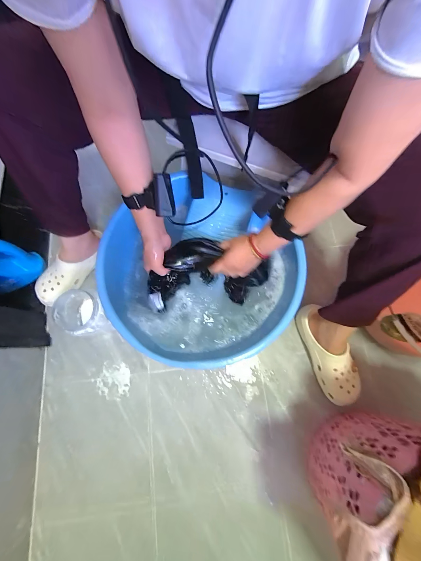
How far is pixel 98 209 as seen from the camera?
2.302ft

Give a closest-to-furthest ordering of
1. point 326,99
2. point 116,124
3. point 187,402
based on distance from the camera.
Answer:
point 116,124, point 326,99, point 187,402

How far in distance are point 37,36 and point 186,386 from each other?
0.749 metres

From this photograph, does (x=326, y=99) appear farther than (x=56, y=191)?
No

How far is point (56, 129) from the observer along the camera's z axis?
440mm

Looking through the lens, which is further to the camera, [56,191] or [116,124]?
[56,191]

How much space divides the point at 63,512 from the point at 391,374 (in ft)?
2.931

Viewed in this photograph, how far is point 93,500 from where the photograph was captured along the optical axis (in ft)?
1.718

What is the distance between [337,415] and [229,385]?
279mm

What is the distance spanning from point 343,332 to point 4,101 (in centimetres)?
78.1

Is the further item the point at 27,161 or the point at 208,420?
the point at 208,420

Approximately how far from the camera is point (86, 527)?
1.680 ft

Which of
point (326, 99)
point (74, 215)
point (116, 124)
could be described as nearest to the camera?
point (116, 124)

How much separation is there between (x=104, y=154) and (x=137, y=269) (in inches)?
12.73

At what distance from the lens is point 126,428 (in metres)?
0.566

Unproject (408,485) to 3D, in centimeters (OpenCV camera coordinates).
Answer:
(25.6, 26.6, 29.1)

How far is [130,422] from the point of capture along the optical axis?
0.571 meters

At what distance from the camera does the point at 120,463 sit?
0.551 meters

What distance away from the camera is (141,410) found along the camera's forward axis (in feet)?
1.903

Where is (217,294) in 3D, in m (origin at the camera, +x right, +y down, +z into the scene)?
(0.017, 0.036, 0.572)

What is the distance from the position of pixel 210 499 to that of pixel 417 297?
2.081 ft

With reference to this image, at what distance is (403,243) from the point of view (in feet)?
1.127

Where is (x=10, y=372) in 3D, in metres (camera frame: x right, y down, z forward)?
(-0.445, 0.204, 0.498)
